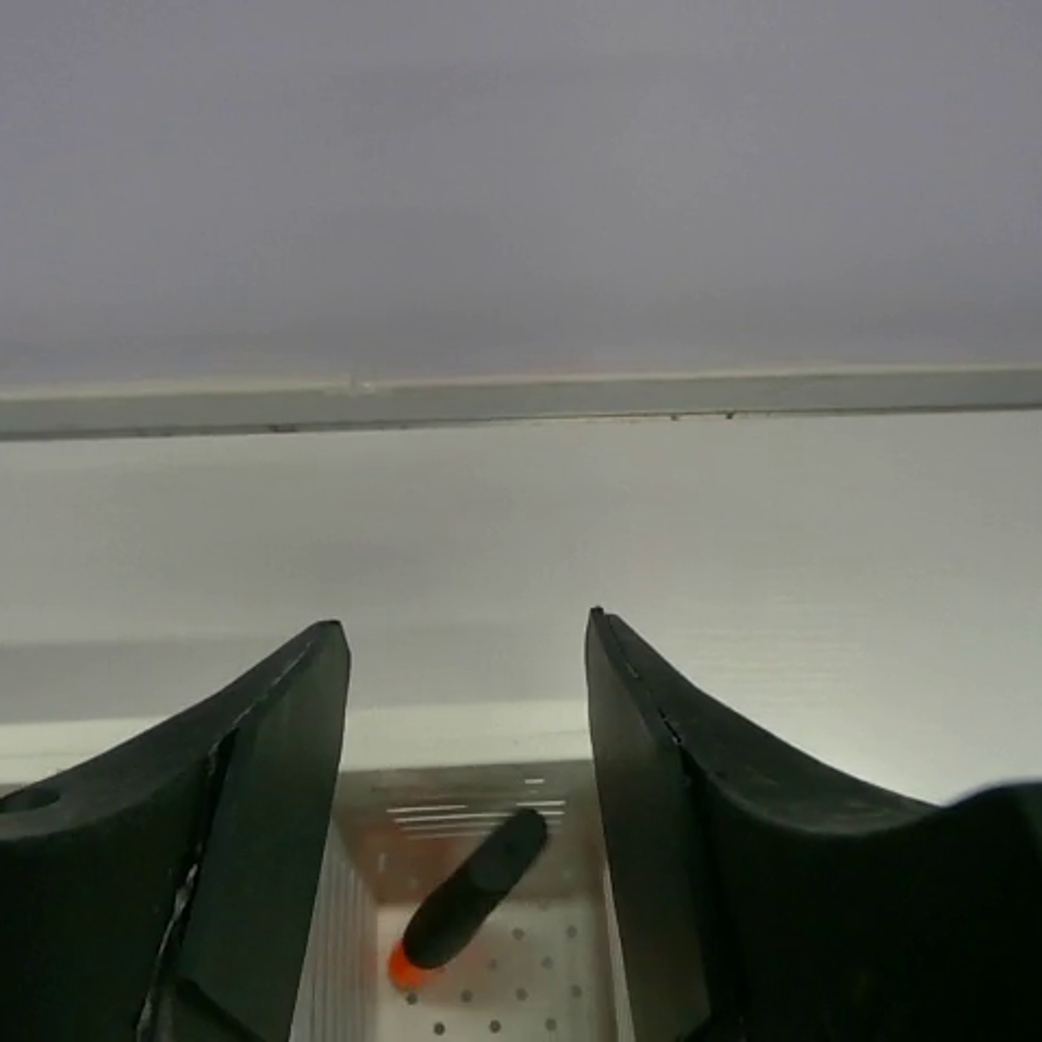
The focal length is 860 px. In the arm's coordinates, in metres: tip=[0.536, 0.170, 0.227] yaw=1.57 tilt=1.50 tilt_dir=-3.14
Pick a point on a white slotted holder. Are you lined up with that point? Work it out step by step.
White slotted holder: pixel (524, 988)
Spot straight below the gripper: (492, 777)
Gap right in the picture ≈ 0.003 m
Gap up in the picture ≈ -0.031 m
Picture right, in the arm's axes = (cos(yaw), sin(yaw)) = (cos(1.57), sin(1.57)) = (0.001, 1.000)
Picture up, in the arm's axes = (-sin(yaw), cos(yaw)) = (-1.000, 0.001)
Move = gap right × picture right + gap up × picture up = 0.003 × (0.001, 1.000) + (-0.031) × (-1.000, 0.001) = (0.031, 0.003) m
Goal = tip + move = (0.536, 0.170) + (0.031, 0.003) = (0.567, 0.173) m
Length of the move = √(0.031² + 0.003²) = 0.031 m
Lined up (within 0.02 m)? 0.031 ≥ 0.02, so no
